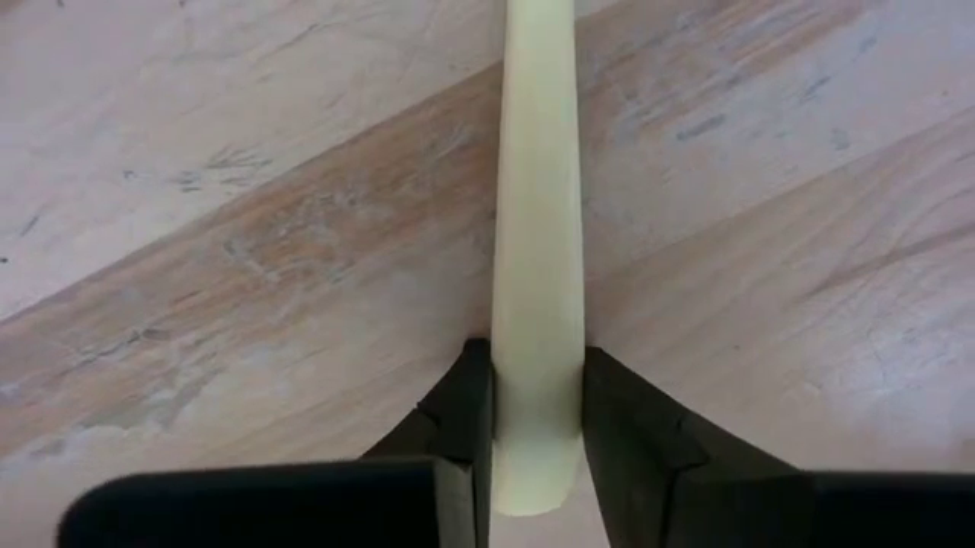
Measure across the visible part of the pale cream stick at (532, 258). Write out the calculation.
Physical span ≈ 1.5 cm
Opposite edges: (495, 258), (581, 258)
Span in pixels = 581 - 495 = 86 px
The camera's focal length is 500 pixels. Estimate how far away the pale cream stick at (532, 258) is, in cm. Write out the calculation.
Depth = focal length · physical span / span in pixels = 500 · 1.5 / 86 = 8.7 cm
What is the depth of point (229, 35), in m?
0.076
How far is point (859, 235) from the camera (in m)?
0.092
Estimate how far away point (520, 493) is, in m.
0.102
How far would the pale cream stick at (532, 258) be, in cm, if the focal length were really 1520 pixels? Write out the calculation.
Depth = focal length · physical span / span in pixels = 1520 · 1.5 / 86 = 26.5 cm
